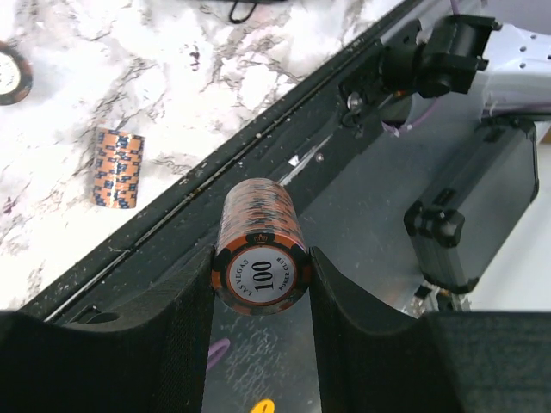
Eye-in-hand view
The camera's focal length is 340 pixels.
Distance, the surface at <144, 181> to the surface at <391, 231>? Report lengths in centimetres. Leave out the unit.
45.5
Distance of the surface at <246, 188> from the lens? Report lengths in centimetres. Leave out the unit.
17.7
camera to the surface at <144, 181> distance pls
Report lengths in centimetres. Leave out the unit.
34.7
What distance separates the surface at <472, 139> from the camera? Report lengths in centimetres. Leave out the unit.
70.0
Which is nearest the camera out of the surface at <307, 93> and the surface at <219, 280>?
surface at <219, 280>
